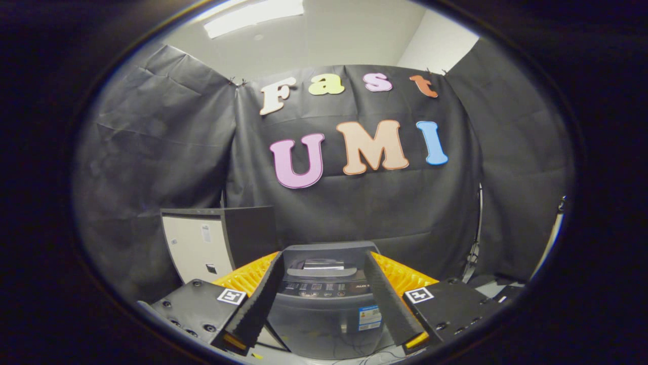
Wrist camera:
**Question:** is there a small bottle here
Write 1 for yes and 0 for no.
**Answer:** 0

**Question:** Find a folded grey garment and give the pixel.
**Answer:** There isn't a folded grey garment in this view.

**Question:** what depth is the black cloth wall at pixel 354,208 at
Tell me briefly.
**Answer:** Roughly 0.778 m.

